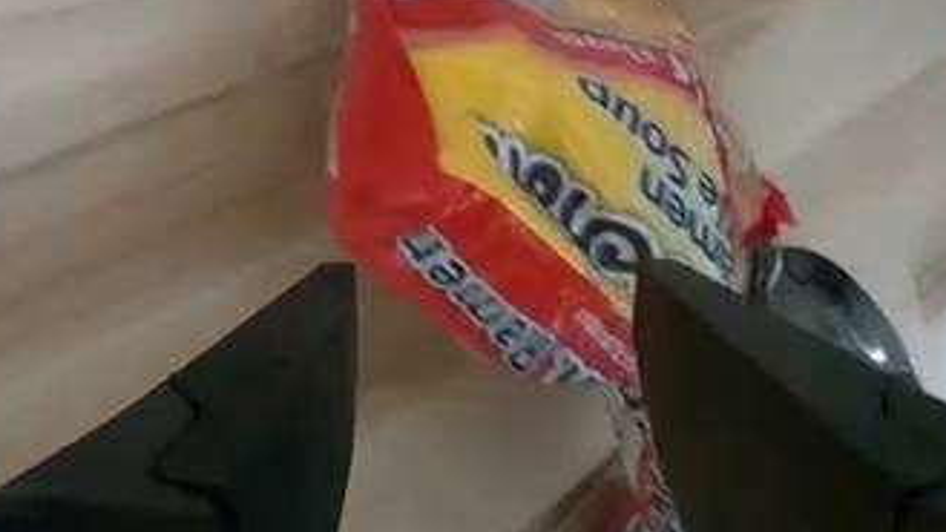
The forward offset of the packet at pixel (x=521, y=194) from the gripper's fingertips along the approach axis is 0.035 metres.
